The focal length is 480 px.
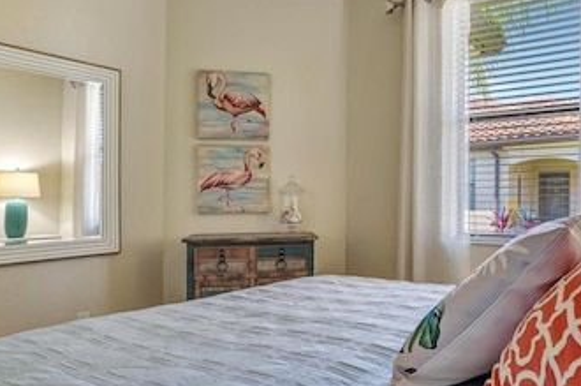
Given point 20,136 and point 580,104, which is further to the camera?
point 20,136

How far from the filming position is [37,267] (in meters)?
2.93

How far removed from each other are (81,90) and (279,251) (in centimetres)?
148

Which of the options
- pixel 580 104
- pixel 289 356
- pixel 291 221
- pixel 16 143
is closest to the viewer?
pixel 289 356

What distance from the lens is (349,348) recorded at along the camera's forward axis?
119cm

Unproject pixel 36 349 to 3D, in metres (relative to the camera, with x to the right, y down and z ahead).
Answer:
(-0.61, 0.39, 1.33)

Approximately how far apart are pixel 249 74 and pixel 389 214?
55.0 inches

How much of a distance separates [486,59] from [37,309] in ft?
9.74

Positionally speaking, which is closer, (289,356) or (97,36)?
(289,356)

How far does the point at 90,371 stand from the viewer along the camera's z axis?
1.15m

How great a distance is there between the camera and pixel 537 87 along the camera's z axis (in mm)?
2609

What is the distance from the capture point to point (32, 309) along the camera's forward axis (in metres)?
2.90

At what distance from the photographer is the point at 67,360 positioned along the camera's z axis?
123cm

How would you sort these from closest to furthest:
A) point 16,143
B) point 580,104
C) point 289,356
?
1. point 289,356
2. point 580,104
3. point 16,143

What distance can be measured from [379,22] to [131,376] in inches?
115

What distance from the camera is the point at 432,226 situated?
2.92 metres

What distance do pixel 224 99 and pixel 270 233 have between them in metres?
1.00

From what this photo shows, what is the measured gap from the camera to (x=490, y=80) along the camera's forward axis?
2807mm

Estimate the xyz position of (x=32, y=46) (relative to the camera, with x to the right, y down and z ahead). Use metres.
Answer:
(-1.32, -0.77, 2.88)

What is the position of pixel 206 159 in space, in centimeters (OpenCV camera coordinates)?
(-54, -23, 350)

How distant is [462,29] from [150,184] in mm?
2279

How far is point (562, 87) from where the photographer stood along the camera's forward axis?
8.22 ft

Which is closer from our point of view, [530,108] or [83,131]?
[530,108]
